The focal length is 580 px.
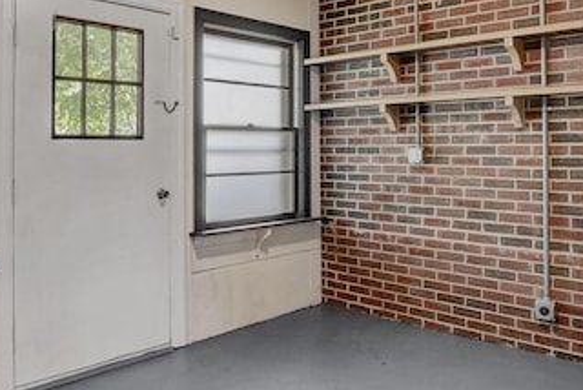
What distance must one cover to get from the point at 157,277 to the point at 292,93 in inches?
74.4

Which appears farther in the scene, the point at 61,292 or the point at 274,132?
the point at 274,132

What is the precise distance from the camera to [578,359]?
3.61 meters

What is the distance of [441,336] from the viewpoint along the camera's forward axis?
4133mm

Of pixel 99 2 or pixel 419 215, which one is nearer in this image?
pixel 99 2

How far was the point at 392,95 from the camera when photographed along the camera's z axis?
438 cm

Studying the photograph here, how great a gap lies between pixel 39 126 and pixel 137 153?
62 centimetres

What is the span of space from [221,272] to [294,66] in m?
1.77

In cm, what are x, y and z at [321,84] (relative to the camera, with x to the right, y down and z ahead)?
(25, -93, 484)

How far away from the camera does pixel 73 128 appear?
131 inches

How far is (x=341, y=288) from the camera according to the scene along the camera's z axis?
4830mm

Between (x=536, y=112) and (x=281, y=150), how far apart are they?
195 centimetres

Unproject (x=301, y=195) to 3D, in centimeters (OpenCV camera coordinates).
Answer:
(8, 0, 478)

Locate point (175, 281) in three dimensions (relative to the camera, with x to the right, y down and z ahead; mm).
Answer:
(-762, 566, 3849)

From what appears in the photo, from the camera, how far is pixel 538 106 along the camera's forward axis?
3664 mm

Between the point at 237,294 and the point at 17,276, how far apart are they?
1.60 m

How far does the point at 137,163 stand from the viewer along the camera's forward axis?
3605 mm

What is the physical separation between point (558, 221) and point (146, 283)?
262 cm

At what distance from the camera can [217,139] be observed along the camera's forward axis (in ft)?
13.9

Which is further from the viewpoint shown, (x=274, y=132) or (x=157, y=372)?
(x=274, y=132)

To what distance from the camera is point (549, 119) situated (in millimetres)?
3620
